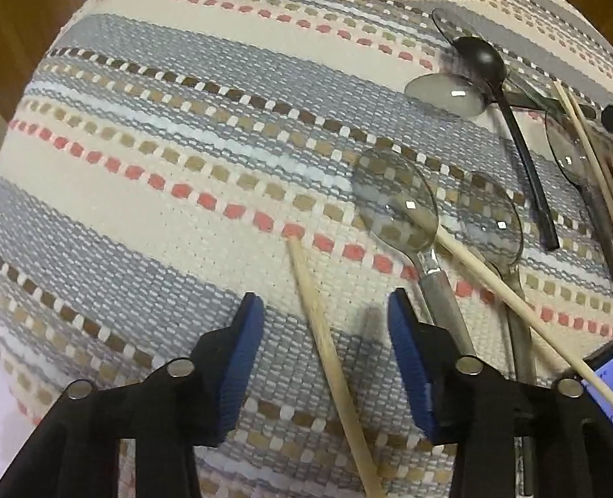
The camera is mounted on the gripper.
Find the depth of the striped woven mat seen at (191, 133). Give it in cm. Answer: 15.0 cm
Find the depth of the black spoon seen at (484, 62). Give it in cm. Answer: 15.8 cm
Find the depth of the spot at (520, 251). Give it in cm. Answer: 14.7 cm
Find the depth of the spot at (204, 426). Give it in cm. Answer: 6.8 cm
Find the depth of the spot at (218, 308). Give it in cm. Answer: 13.0 cm
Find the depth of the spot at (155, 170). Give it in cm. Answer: 14.3 cm
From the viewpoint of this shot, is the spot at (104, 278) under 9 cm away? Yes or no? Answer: no
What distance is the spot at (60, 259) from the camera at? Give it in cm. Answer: 12.7 cm
